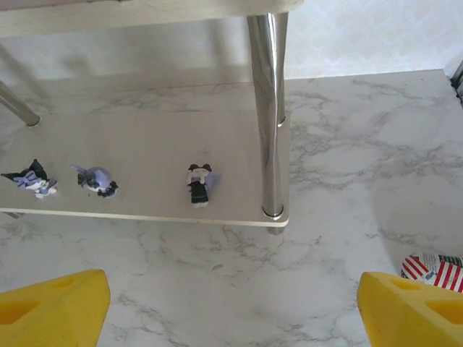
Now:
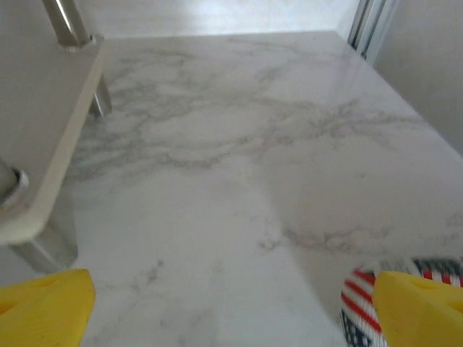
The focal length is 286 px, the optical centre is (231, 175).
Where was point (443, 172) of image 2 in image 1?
out of view
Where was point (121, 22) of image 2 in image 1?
hidden
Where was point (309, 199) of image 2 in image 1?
[396, 214]
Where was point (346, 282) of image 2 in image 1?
[406, 259]
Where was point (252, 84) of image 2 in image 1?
[369, 127]
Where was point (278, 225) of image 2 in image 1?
[376, 226]
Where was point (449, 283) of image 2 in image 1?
[452, 267]
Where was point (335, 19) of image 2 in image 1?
[444, 62]
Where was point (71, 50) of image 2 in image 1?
[280, 125]
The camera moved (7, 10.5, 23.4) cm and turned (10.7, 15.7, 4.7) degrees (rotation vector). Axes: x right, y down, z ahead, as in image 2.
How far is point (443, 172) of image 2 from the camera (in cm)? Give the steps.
In image 1: out of view, so can't triangulate
Depth by eye ~ 24.1 cm
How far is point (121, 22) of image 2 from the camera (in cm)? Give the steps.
In image 1: hidden, so can't triangulate
Depth by eye ~ 38.2 cm
